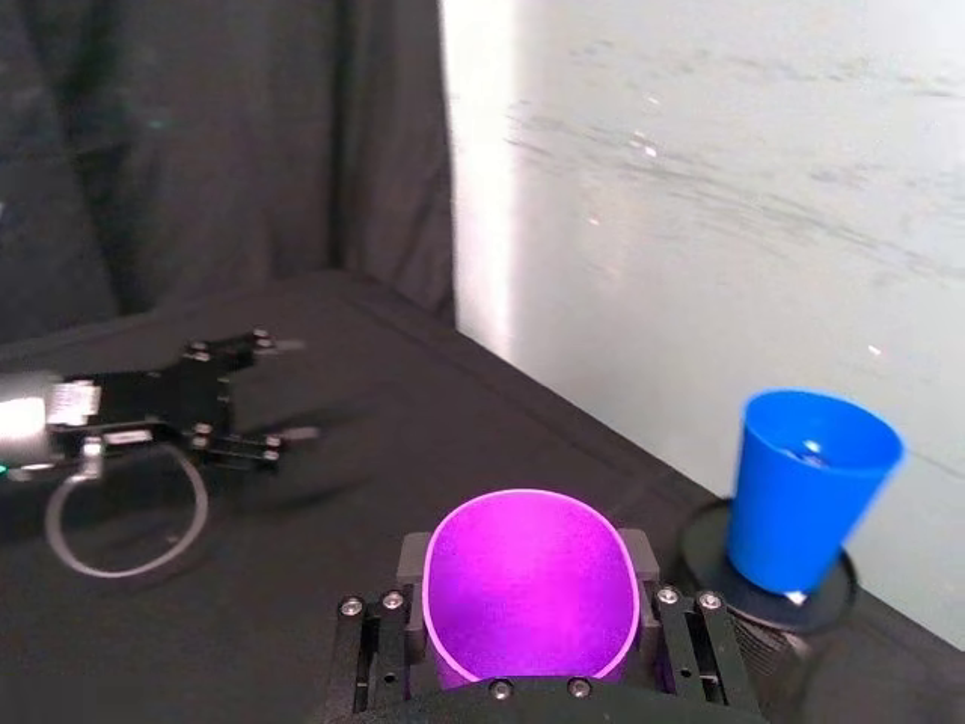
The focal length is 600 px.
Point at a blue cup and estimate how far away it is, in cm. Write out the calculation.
Position in the image: (778, 539)
Endpoints: (737, 567), (843, 401)
Apparent span = √((843 − 737)² + (567 − 401)²) = 197 px
Real span ≈ 9.4 cm
Distance = focal length × real span ÷ apparent span = 600 × 9.4 ÷ 197 = 28.6 cm
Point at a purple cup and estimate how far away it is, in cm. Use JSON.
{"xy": [531, 595], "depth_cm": 16.8}
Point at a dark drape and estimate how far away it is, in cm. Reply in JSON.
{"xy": [199, 147], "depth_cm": 72.0}
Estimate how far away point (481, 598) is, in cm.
16.7
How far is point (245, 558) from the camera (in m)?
0.413
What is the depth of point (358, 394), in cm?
59.6
